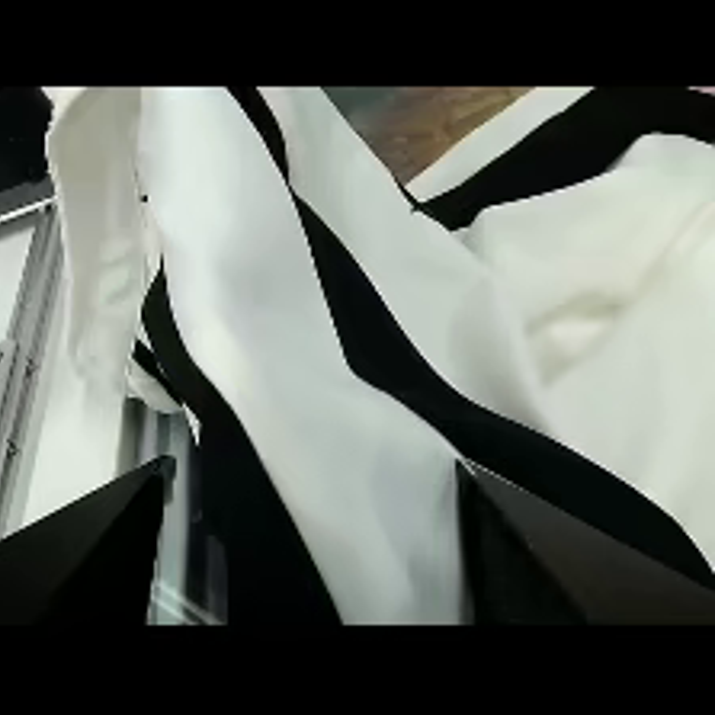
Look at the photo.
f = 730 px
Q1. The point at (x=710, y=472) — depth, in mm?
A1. 309 mm

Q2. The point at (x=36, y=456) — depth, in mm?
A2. 467 mm

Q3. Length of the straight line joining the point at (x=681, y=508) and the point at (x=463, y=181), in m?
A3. 0.285 m

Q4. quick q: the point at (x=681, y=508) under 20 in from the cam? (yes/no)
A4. yes

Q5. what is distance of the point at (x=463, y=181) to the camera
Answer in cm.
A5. 51.5 cm

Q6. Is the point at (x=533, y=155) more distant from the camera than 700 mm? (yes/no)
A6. no

